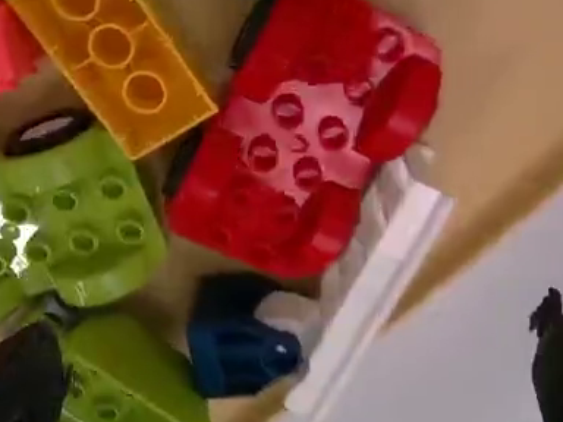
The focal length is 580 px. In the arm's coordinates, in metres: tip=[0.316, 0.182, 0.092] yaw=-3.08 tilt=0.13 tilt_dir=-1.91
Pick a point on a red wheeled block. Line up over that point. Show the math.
Red wheeled block: pixel (292, 137)
Where the gripper would land: (283, 158)
Error right in the image: about 0.002 m
Error up in the image: about 0.007 m
Image right, in the arm's axes = (cos(yaw), sin(yaw)) = (cos(-3.08), sin(-3.08)) = (-0.998, -0.062)
Image up, in the arm's axes = (-sin(yaw), cos(yaw)) = (0.062, -0.998)
Move = error right * image right + error up * image up = 0.002 * (-0.998, -0.062) + 0.007 * (0.062, -0.998) = (-0.002, -0.007) m
Target = tip + move = (0.316, 0.182) + (-0.002, -0.007) = (0.314, 0.175) m
Distance to move = sqrt((-0.002)^2 + (-0.007)^2) = 0.007 m
Already lined up (within 0.02 m)? 0.007 < 0.02, so yes
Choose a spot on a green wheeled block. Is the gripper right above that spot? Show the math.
Green wheeled block: pixel (8, 226)
Where the gripper would land: (283, 158)
Error right in the image: about -0.091 m
Error up in the image: about -0.022 m
Image right, in the arm's axes = (cos(yaw), sin(yaw)) = (cos(-3.08), sin(-3.08)) = (-0.998, -0.062)
Image up, in the arm's axes = (-sin(yaw), cos(yaw)) = (0.062, -0.998)
Move = error right * image right + error up * image up = -0.091 * (-0.998, -0.062) + (-0.022) * (0.062, -0.998) = (0.089, 0.028) m
Target = tip + move = (0.316, 0.182) + (0.089, 0.028) = (0.405, 0.210) m
Distance to move = sqrt(0.089^2 + 0.028^2) = 0.093 m
Lined up (within 0.02 m)? 0.093 >= 0.02, so no
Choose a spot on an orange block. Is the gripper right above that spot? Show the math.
Orange block: pixel (109, 41)
Where the gripper would land: (283, 158)
Error right in the image: about -0.051 m
Error up in the image: about 0.037 m
Image right, in the arm's axes = (cos(yaw), sin(yaw)) = (cos(-3.08), sin(-3.08)) = (-0.998, -0.062)
Image up, in the arm's axes = (-sin(yaw), cos(yaw)) = (0.062, -0.998)
Move = error right * image right + error up * image up = -0.051 * (-0.998, -0.062) + 0.037 * (0.062, -0.998) = (0.053, -0.034) m
Target = tip + move = (0.316, 0.182) + (0.053, -0.034) = (0.369, 0.148) m
Distance to move = sqrt(0.053^2 + (-0.034)^2) = 0.063 m
Lined up (within 0.02 m)? 0.063 >= 0.02, so no
